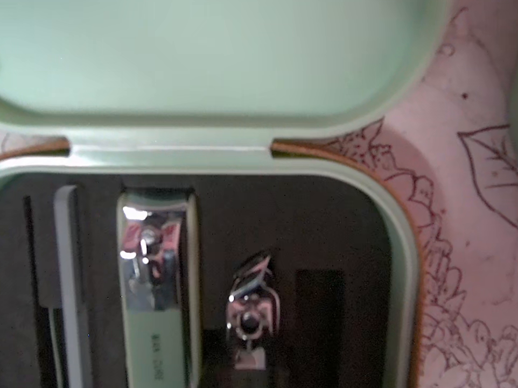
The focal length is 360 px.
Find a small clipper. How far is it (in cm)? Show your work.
Location: (156, 216)
Endpoints: (125, 338), (199, 335)
Size in pixels = sqrt((199 - 125)**2 + (338 - 335)**2) = 74 px
Actual size ~ 1.8 cm
Distance from the camera = focal length * actual size / size in pixels = 360 * 1.8 / 74 = 8.8 cm
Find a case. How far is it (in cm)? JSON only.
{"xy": [188, 7], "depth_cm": 7.2}
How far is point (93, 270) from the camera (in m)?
0.088
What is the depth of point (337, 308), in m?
0.094
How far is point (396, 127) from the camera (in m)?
0.094
